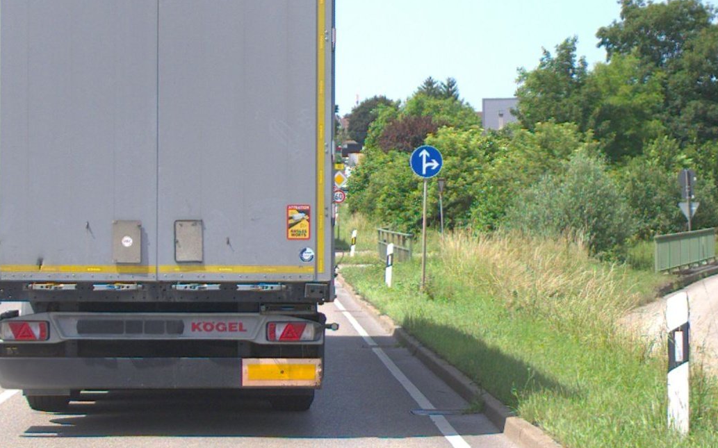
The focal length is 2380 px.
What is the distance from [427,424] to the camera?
19210 mm

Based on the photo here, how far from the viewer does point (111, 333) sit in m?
16.6

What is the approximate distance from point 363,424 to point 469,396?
3521mm

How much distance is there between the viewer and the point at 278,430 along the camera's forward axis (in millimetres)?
18495

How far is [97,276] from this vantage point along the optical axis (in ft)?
54.1

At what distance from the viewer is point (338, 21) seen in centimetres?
1664

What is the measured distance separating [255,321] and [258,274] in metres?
3.81

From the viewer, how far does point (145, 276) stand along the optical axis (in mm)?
16522

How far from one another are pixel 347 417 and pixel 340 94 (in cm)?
397

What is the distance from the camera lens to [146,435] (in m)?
17.9

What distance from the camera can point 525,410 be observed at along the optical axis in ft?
61.7

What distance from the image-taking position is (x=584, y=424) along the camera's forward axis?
15.5 metres

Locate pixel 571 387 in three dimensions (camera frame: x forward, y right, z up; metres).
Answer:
(19.65, 1.74, -1.34)

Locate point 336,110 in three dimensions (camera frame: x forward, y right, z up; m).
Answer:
(16.29, -0.16, 0.77)

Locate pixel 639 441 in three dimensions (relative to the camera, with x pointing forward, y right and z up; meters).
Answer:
(14.46, 1.69, -1.31)
